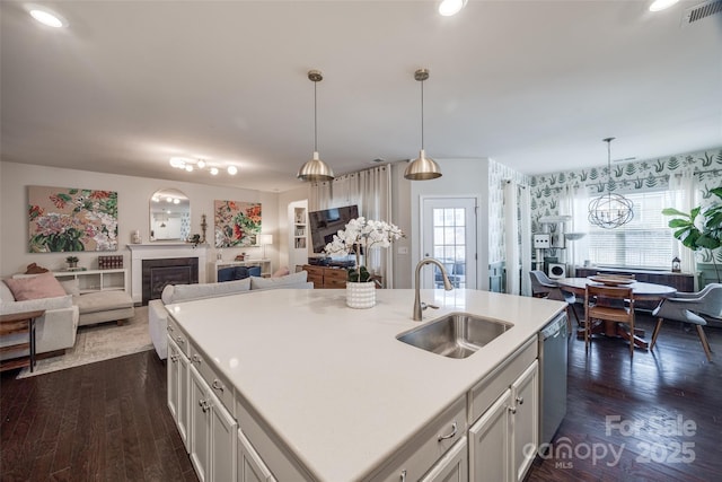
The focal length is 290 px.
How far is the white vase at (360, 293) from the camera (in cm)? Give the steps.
Edges: (345, 295), (376, 295)
True size ~ 20.4 cm
Size in pixels = 376 - 345 = 31 px
Distance from the camera = focal length * true size / size in pixels = 290 * 20.4 / 31 = 190.8 cm
